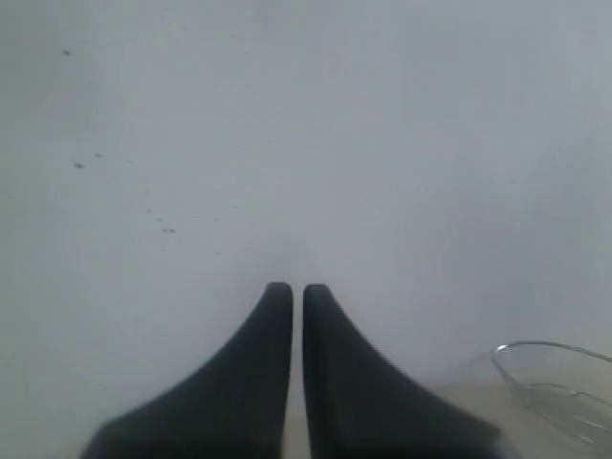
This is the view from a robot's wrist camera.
Q1. What depth would a depth sensor at the camera report for point (x=557, y=440)? Round it.
A1. Roughly 27 inches.

Q2. Work out which of point (x=566, y=183) and point (x=96, y=170) is closer to the camera.
A2. Point (x=96, y=170).

Q3. Less than 20 inches from the camera: is that where point (x=609, y=414) is?
A3. No.

